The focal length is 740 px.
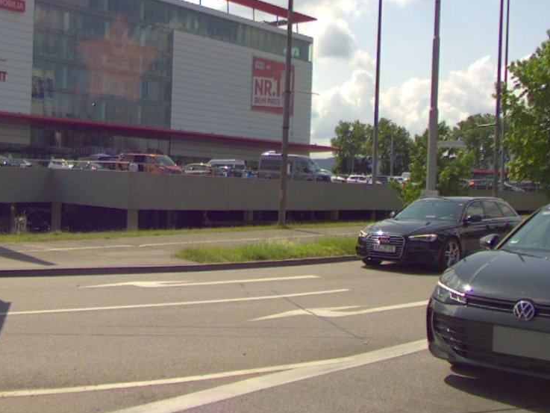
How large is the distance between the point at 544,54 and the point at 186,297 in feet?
138

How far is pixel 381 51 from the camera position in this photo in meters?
39.8

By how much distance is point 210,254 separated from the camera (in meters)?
15.0

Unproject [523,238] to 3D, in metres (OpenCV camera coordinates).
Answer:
(2.16, 0.28, 7.38)

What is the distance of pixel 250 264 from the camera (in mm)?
15088

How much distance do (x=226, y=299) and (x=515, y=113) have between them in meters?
39.2

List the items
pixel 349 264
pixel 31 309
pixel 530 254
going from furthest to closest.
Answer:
1. pixel 349 264
2. pixel 31 309
3. pixel 530 254

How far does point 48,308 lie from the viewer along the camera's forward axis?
28.9ft

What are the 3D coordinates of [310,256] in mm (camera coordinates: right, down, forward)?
(699, 1039, 16642)

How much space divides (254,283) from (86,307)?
3865 millimetres

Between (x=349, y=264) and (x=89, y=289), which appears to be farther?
(x=349, y=264)

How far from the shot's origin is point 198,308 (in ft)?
30.8

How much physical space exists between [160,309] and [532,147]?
41.7 m

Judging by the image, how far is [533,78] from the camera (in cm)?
4594

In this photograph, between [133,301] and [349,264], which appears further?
[349,264]

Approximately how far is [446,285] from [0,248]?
10.7m

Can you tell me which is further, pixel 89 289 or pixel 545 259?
pixel 89 289

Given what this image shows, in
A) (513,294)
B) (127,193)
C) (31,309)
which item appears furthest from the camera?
(127,193)

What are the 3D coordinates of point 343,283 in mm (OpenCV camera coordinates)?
(1065, 1213, 12829)

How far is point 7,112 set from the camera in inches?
2911

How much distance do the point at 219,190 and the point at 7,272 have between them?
689 inches

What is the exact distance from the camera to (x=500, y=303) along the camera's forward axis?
5776mm

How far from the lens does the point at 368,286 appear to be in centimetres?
1259
